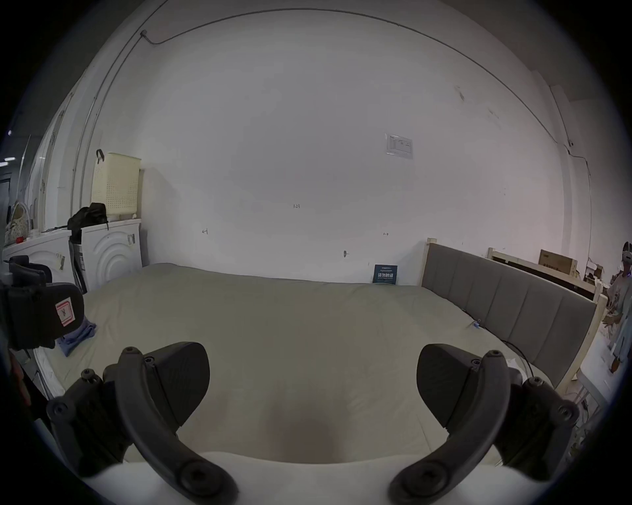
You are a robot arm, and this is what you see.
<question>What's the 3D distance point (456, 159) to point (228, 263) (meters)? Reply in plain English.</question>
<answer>My estimate is 1.898 m.</answer>
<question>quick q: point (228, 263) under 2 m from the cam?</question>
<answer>yes</answer>
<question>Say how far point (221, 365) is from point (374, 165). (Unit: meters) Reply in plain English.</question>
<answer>Looks like 1.288 m.</answer>
